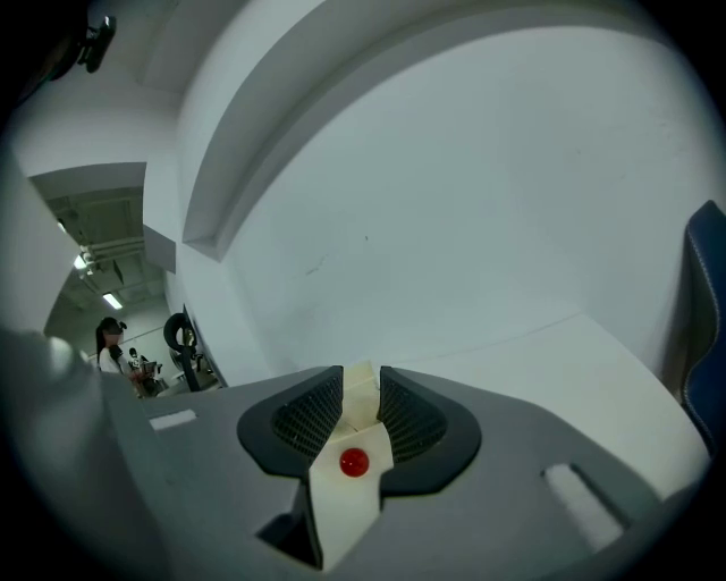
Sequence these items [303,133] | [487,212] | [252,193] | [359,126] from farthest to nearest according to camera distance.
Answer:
[252,193]
[303,133]
[359,126]
[487,212]

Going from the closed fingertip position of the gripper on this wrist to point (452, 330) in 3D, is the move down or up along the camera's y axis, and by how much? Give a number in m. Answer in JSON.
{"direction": "down", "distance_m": 0.037}

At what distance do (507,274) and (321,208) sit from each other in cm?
40.4

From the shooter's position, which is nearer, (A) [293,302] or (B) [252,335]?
(A) [293,302]

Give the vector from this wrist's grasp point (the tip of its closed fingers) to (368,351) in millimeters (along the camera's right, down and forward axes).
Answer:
(16, 115, 312)

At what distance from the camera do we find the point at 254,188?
1.547 ft

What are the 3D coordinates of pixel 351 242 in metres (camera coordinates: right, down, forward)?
(-0.029, -0.093, 0.365)

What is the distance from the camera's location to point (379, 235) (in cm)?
33.3

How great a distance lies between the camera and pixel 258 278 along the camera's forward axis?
0.573 metres

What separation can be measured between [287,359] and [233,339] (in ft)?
1.029

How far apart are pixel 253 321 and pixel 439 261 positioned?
0.772 metres

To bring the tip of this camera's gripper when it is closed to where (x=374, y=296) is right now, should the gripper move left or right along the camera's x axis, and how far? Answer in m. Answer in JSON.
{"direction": "right", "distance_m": 0.030}

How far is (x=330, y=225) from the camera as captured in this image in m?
0.378

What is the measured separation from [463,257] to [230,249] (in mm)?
850

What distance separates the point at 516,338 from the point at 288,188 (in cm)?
62.6

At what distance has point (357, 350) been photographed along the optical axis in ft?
1.422

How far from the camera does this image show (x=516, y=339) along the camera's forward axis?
0.812ft

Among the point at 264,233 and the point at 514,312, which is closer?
the point at 514,312

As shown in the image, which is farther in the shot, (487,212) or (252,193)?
(252,193)

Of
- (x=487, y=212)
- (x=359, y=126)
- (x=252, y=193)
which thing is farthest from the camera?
(x=252, y=193)

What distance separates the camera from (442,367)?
0.328 metres

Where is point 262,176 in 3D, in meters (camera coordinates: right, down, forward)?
(-0.321, -0.343, 0.440)

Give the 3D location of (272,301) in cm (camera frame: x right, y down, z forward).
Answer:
(-32.3, 5.7, 56.1)

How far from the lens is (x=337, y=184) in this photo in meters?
0.343

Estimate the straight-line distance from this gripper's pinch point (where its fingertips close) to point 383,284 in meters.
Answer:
0.259

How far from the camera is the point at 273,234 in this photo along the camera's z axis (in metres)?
0.475

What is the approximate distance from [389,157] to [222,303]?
89.4 centimetres
